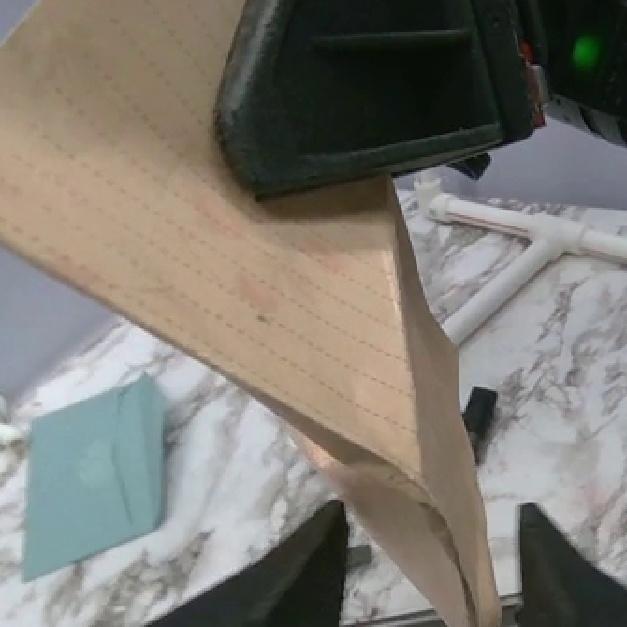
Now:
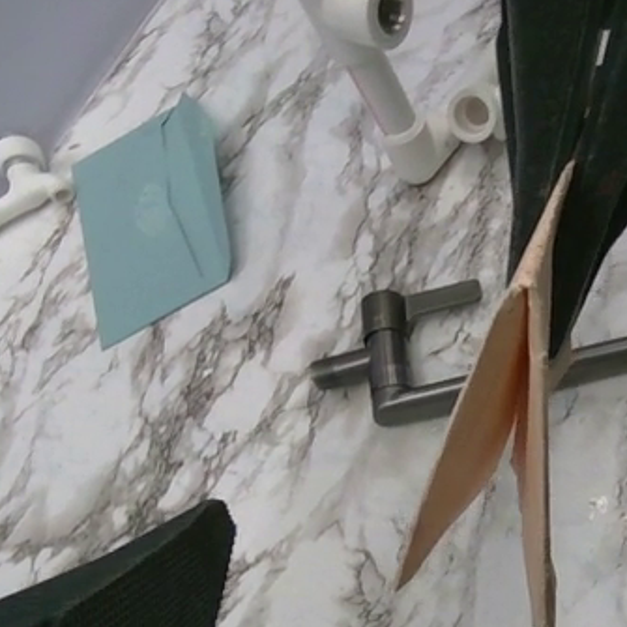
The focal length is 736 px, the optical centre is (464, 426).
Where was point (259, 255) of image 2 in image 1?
[185, 510]
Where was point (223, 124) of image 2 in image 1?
[173, 400]
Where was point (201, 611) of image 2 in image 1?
on the gripper
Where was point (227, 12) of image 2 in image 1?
hidden
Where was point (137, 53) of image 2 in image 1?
[110, 336]
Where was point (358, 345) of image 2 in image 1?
hidden
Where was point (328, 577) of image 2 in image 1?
out of view
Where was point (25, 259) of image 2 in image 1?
out of view
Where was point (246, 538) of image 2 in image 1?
out of view
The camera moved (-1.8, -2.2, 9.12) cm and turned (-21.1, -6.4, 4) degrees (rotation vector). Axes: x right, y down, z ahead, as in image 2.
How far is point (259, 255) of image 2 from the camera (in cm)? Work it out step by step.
In image 1: (185, 510)
Lens distortion: small
With the camera's turn undone = (185, 510) rotated by (21.1, 6.4, -4) degrees = (268, 253)
Disparity in x = 268 − 259 = 9 px, too small to triangulate
Estimated depth ≈ 54.2 cm
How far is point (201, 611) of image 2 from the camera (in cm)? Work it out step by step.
In image 1: it moves with the camera, so can't triangulate
Estimated depth ≈ 13.4 cm
